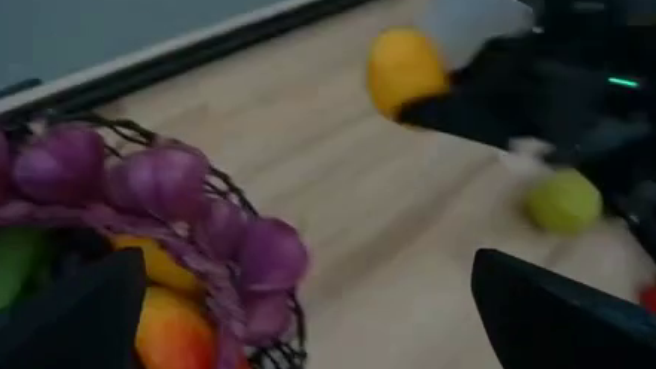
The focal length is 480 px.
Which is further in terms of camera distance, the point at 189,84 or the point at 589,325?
the point at 189,84

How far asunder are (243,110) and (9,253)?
0.878 ft

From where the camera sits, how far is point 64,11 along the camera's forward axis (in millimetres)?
1327

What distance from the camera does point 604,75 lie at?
0.851 feet

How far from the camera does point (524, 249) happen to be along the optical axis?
23.18 inches

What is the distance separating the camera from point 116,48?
135.2 centimetres

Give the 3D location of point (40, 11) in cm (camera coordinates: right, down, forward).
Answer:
(-82.3, -49.9, 129.6)

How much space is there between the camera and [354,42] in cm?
59.7

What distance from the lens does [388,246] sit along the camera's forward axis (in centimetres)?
51.1

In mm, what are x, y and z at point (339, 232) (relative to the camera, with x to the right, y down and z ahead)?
(10, 49, 492)

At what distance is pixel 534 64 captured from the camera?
11.42 inches

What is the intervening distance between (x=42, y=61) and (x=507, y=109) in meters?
1.324

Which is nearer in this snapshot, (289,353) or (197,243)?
(197,243)

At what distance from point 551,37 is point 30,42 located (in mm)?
1378

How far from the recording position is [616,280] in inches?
24.97

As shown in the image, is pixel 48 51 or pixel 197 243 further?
pixel 48 51

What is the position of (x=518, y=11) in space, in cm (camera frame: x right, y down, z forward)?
(19.7, -18.2, 53.0)

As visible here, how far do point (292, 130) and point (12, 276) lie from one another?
0.303 m

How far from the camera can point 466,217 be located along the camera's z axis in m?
0.570

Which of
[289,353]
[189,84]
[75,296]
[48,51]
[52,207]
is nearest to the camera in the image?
[75,296]

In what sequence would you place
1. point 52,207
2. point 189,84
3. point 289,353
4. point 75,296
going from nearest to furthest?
point 75,296 → point 52,207 → point 289,353 → point 189,84

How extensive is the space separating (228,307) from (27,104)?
259 millimetres
